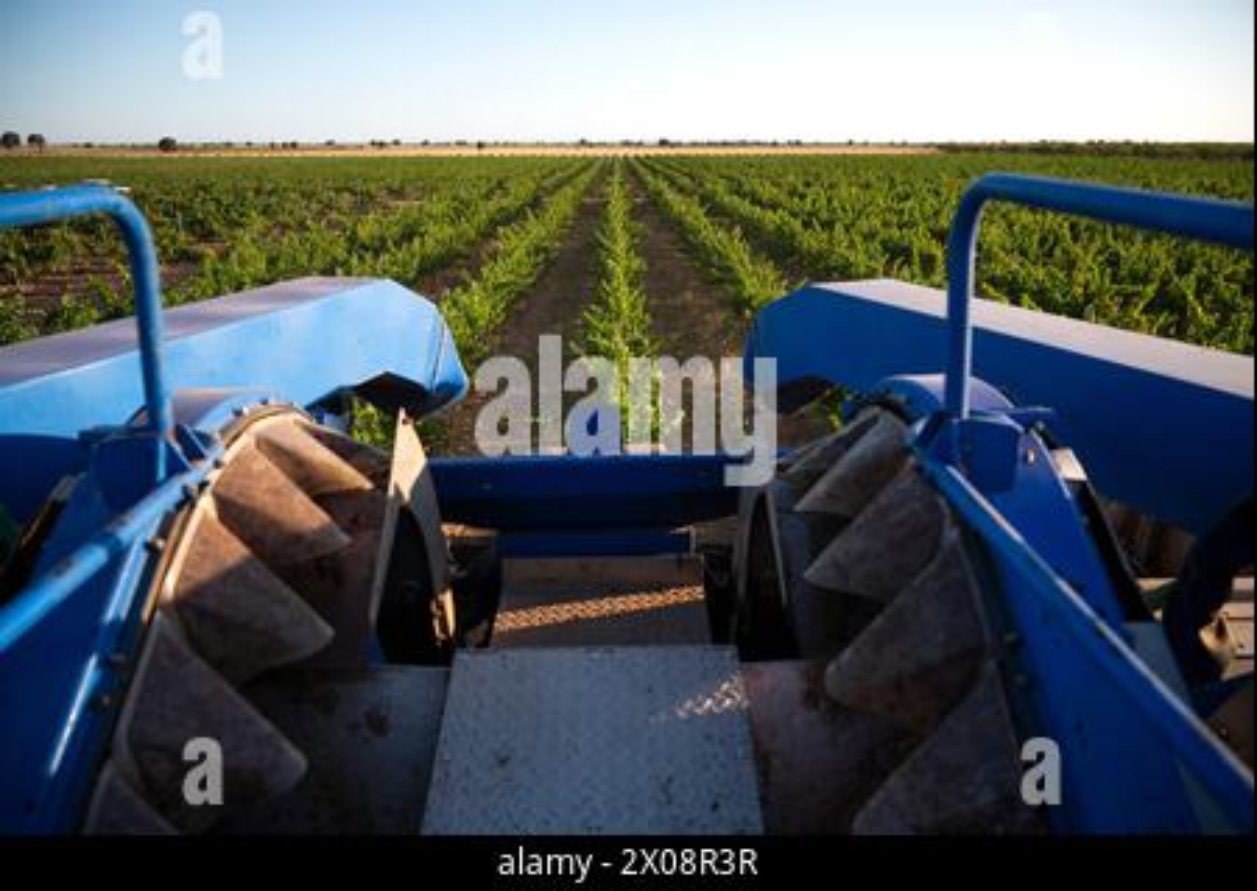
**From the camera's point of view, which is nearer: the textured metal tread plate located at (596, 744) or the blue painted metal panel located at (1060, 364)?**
The textured metal tread plate

